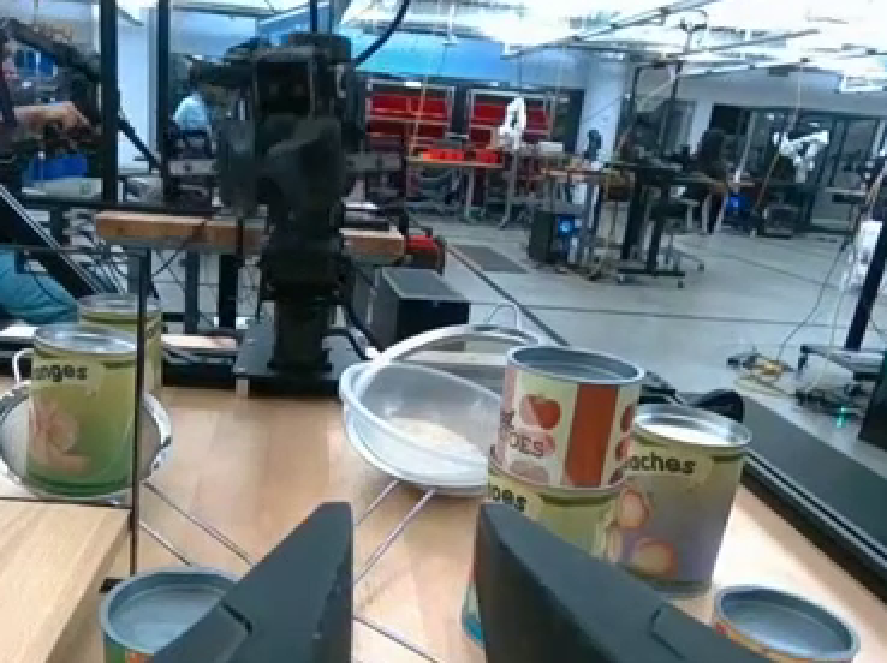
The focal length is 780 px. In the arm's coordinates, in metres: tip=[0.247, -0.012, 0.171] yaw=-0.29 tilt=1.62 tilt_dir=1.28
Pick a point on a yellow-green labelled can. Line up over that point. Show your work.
Yellow-green labelled can: at (82, 354)
Where the gripper would land: below the picture
Error right in the picture ≈ -0.160 m
Error up in the picture ≈ 0.346 m
Picture right, in the arm's axes = (cos(yaw), sin(yaw)) = (cos(-0.29), sin(-0.29)) = (0.958, -0.286)
Picture up, in the arm's axes = (-sin(yaw), cos(yaw)) = (0.286, 0.958)
Move = error right × picture right + error up × picture up = -0.160 × (0.958, -0.286) + 0.346 × (0.286, 0.958) = (-0.054, 0.377) m
Goal = tip + move = (0.247, -0.012) + (-0.054, 0.377) = (0.193, 0.365) m
Distance to move = √((-0.054)² + 0.377²) = 0.381 m
Lined up before the move (within 0.02 m)? 0.381 ≥ 0.02, so no
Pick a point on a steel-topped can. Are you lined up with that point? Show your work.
Steel-topped can: at (573, 385)
Where the gripper would land: below the picture
Error right in the picture ≈ 0.093 m
Error up in the picture ≈ 0.237 m
Picture right, in the arm's axes = (cos(yaw), sin(yaw)) = (cos(-0.29), sin(-0.29)) = (0.958, -0.286)
Picture up, in the arm's axes = (-sin(yaw), cos(yaw)) = (0.286, 0.958)
Move = error right × picture right + error up × picture up = 0.093 × (0.958, -0.286) + 0.237 × (0.286, 0.958) = (0.157, 0.200) m
Goal = tip + move = (0.247, -0.012) + (0.157, 0.200) = (0.404, 0.188) m
Distance to move = √(0.157² + 0.200²) = 0.254 m
Lined up (within 0.02 m)? 0.254 ≥ 0.02, so no
